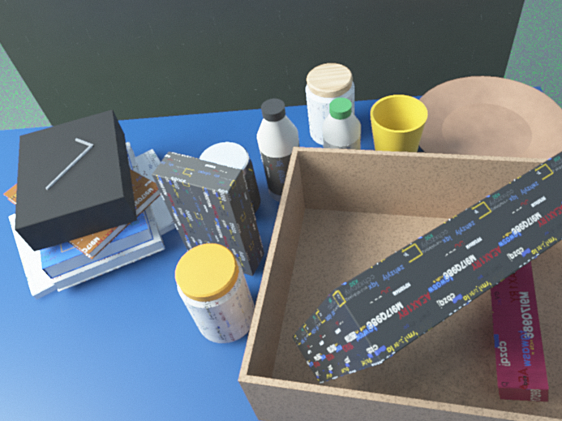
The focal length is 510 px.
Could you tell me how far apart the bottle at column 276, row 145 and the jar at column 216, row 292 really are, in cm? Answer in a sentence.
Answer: A straight line from the bottle at column 276, row 145 to the jar at column 216, row 292 would be 21.9 centimetres long.
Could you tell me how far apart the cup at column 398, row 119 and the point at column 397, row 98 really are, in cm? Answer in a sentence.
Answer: A straight line from the cup at column 398, row 119 to the point at column 397, row 98 would be 3.6 centimetres long.
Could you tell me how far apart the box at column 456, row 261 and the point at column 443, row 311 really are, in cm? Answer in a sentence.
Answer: A straight line from the box at column 456, row 261 to the point at column 443, row 311 would be 3.7 centimetres long.
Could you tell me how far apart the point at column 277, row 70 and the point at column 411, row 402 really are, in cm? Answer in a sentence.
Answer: A straight line from the point at column 277, row 70 to the point at column 411, row 402 would be 75.3 centimetres long.
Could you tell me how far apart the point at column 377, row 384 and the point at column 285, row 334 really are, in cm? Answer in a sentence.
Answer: A straight line from the point at column 377, row 384 to the point at column 285, row 334 would be 12.0 centimetres long.
